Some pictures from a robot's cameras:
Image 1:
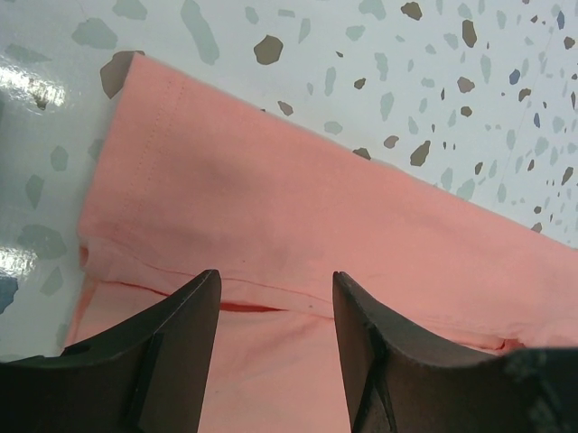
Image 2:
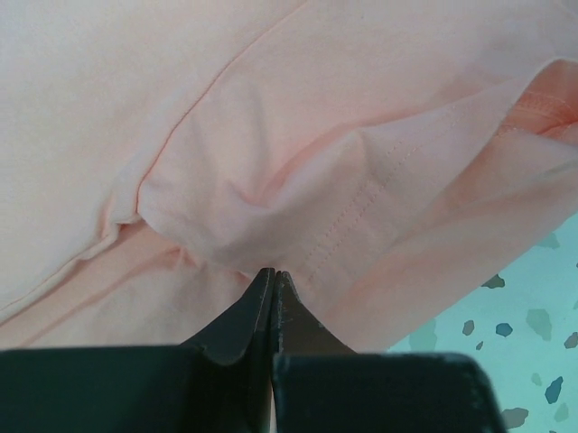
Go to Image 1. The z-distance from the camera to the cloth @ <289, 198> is 22.3cm.
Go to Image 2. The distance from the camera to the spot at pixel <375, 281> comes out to 16.8cm.
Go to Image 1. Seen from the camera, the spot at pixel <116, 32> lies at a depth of 16.4cm.
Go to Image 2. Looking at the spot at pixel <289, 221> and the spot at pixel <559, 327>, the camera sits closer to the spot at pixel <289, 221>.
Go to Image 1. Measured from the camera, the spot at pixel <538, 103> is 33.0cm away.
